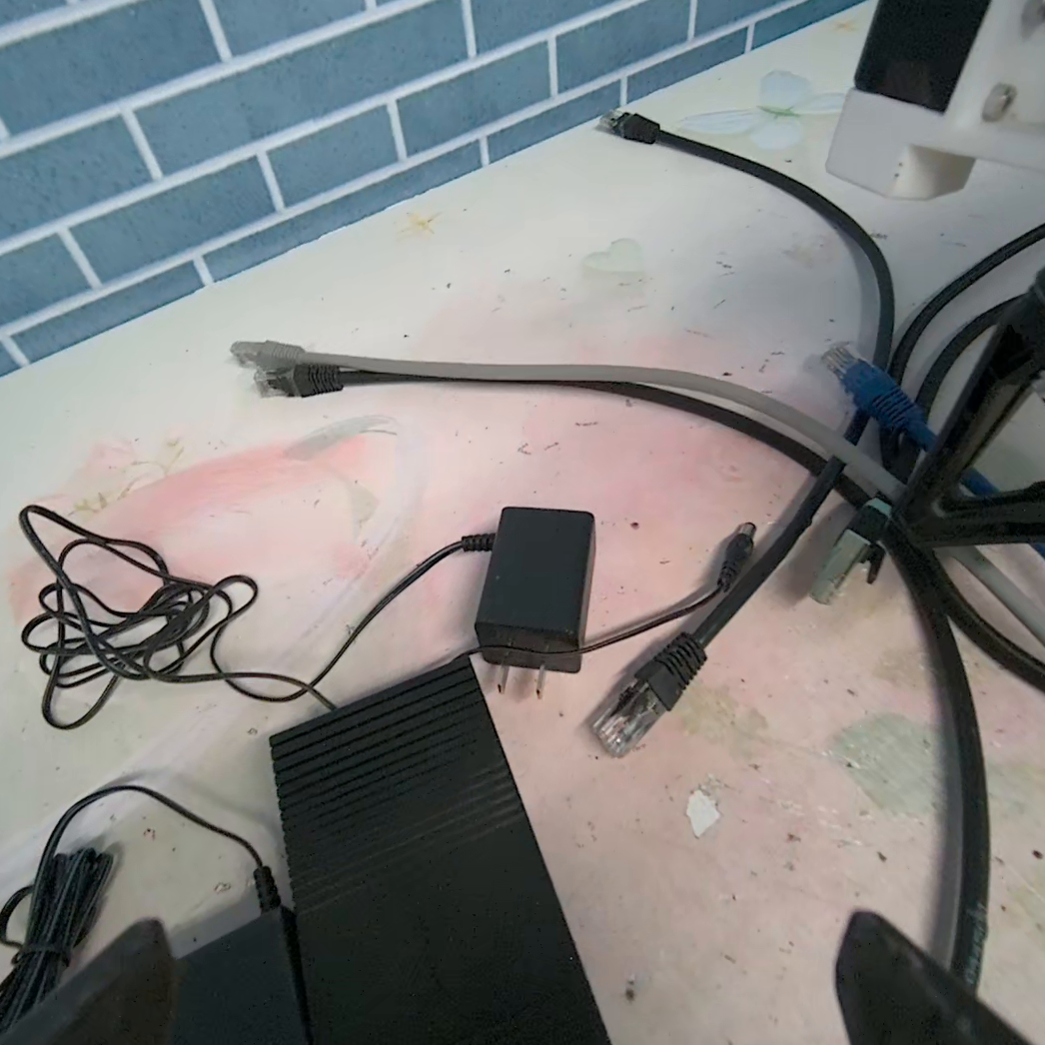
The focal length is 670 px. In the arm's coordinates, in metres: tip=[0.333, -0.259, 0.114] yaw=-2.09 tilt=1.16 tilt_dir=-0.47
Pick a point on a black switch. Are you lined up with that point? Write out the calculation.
Black switch: at (428, 888)
Where the gripper would land if lowered vertically: (533, 1027)
Gap right in the picture ≈ -0.026 m
Gap up in the picture ≈ 0.030 m
Picture right, in the arm's axes = (cos(yaw), sin(yaw)) = (cos(-2.09), sin(-2.09)) = (-0.496, -0.868)
Picture up, in the arm's axes = (-sin(yaw), cos(yaw)) = (0.868, -0.496)
Move = gap right · picture right + gap up · picture up = -0.026 · (-0.496, -0.868) + 0.030 · (0.868, -0.496) = (0.039, 0.008) m
New position = tip + move = (0.333, -0.259) + (0.039, 0.008) = (0.372, -0.251) m
Distance to move = √(0.039² + 0.008²) = 0.040 m
Lined up (within 0.02 m)? 0.040 ≥ 0.02, so no
